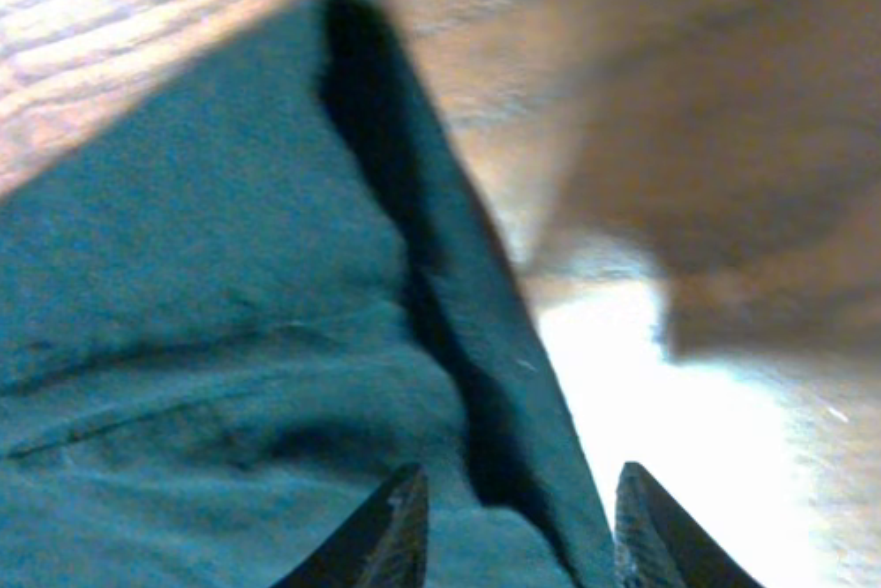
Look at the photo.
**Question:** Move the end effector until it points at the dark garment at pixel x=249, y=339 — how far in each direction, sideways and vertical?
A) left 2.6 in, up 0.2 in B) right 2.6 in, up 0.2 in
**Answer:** A)

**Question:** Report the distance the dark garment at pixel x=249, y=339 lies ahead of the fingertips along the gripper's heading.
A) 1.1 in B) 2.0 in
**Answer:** B)

